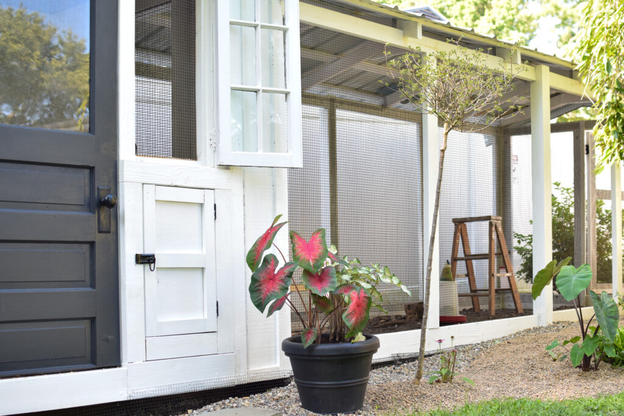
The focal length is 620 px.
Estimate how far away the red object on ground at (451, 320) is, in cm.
505.5
